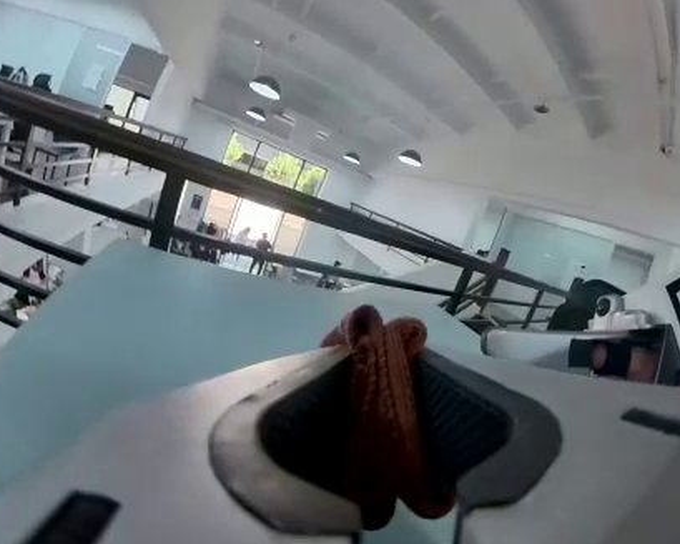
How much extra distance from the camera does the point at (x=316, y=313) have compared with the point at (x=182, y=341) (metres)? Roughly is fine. 0.3 m
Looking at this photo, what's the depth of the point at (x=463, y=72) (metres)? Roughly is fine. 2.9 m
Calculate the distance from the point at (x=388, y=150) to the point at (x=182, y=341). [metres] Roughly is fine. 6.9 m
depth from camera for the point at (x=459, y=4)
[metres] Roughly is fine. 1.7 m
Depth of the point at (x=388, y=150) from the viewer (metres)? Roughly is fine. 6.2 m
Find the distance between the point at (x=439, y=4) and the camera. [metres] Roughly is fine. 1.9 m
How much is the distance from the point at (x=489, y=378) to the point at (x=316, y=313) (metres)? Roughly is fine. 0.6 m
